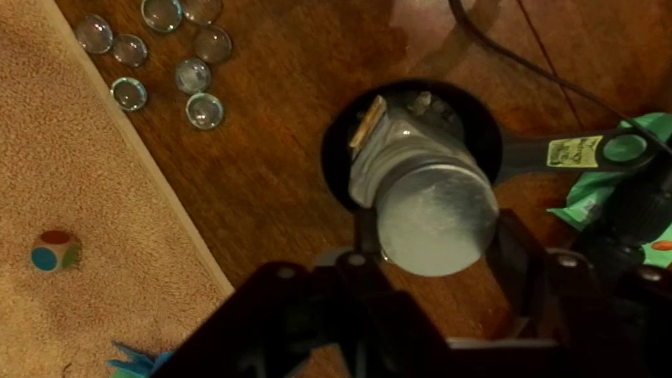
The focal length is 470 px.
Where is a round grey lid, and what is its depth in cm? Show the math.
Location: (437, 206)
Opposite edges: (436, 163), (439, 276)
Size in pixels = sqrt((439 - 436)^2 + (276 - 163)^2) = 113 px
Real size ≈ 4.1 cm
Distance = focal length * real size / size in pixels = 470 * 4.1 / 113 = 17.1 cm
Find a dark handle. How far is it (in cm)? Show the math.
Location: (570, 152)
Opposite edges: (501, 158), (655, 145)
Size in pixels = sqrt((655 - 501)^2 + (158 - 145)^2) = 155 px
Real size ≈ 8.1 cm
Distance = focal length * real size / size in pixels = 470 * 8.1 / 155 = 24.6 cm
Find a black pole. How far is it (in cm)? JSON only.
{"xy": [640, 209], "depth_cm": 24.3}
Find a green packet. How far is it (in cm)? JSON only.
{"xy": [592, 189], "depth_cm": 27.4}
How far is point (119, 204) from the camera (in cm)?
28.8
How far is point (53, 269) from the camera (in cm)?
28.3
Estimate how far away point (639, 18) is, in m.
0.25
